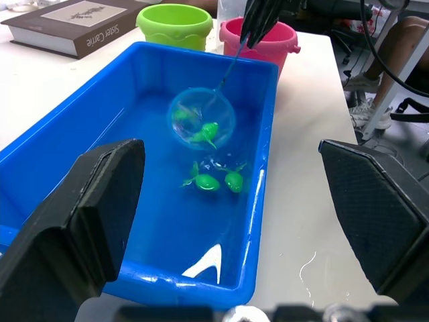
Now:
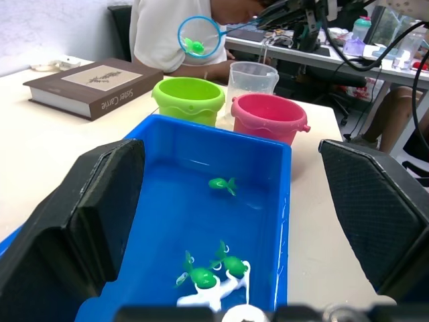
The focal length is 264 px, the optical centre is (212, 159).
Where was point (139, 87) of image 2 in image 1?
[124, 23]
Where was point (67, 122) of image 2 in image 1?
[54, 61]
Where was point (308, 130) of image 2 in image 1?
[298, 51]
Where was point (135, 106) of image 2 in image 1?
[122, 43]
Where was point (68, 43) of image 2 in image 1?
out of view
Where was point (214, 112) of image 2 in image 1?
[201, 37]
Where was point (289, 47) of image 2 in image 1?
out of view
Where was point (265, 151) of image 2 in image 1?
[253, 71]
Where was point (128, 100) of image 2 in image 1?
[114, 37]
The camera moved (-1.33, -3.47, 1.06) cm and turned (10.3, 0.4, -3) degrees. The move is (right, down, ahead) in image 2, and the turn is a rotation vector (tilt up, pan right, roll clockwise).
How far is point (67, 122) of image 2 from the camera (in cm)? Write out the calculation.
Match in image 1: (54, 61)
Lens distortion: small
Without the rotation = (54, 61) rotated by (-10.3, -0.4, 3) degrees = (63, 104)
Parallax in y = 104 - 122 = -18 px
Pixels from centre = 104 - 159 = -55 px
Depth = (focal length * move down - pixels from centre * move ahead) / parallax = (264 * (-3.47) - (-55) * 1.06) / (-18) = (-916.08 - (-58.3)) / (-18) = -857.78 / (-18) = 47.7 cm
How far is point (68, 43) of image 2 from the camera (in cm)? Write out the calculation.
Match in image 1: out of view, so can't triangulate
Estimated depth: about 76.0 cm
